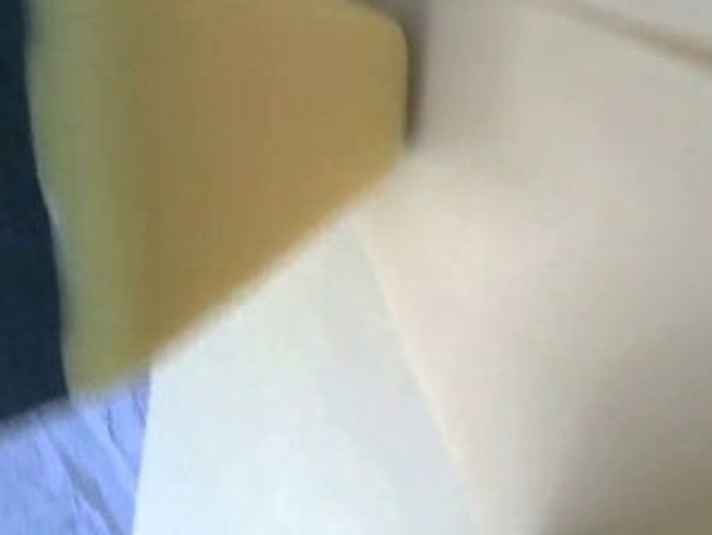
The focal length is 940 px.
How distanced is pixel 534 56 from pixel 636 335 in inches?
1.06

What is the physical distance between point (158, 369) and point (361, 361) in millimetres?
38

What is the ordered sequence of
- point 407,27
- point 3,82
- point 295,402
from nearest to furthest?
1. point 3,82
2. point 407,27
3. point 295,402

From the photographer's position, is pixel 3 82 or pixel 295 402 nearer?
pixel 3 82

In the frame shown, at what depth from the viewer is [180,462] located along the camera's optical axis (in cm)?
13.2

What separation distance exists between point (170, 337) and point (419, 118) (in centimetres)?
3.5

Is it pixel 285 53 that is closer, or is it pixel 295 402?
pixel 285 53

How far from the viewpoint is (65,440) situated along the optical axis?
0.496ft

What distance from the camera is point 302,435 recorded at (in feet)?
0.373

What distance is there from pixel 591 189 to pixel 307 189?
0.082 ft

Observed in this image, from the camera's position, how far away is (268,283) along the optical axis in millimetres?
113

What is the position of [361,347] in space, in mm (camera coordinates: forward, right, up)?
(104, 1, -9)

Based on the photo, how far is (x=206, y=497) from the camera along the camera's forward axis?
0.423 ft

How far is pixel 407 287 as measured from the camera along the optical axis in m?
0.098

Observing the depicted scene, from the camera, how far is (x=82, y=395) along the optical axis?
0.234 feet

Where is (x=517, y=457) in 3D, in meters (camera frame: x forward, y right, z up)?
(0.092, 0.016, -0.019)

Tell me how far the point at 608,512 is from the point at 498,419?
0.014 m

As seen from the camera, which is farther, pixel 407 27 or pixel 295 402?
pixel 295 402

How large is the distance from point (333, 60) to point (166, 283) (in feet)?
0.078

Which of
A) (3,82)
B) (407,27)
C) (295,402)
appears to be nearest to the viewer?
(3,82)

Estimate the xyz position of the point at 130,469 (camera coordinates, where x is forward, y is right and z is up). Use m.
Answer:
(0.140, -0.032, -0.029)

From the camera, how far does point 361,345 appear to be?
0.342 feet

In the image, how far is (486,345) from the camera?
9.2 cm
